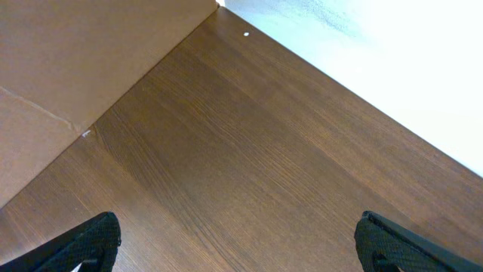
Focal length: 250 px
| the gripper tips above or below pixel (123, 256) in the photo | above |
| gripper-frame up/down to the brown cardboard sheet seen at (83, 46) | 3.0cm up |
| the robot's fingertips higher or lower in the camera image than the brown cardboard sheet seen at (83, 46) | lower |
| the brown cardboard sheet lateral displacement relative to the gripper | 25.9cm to the left |
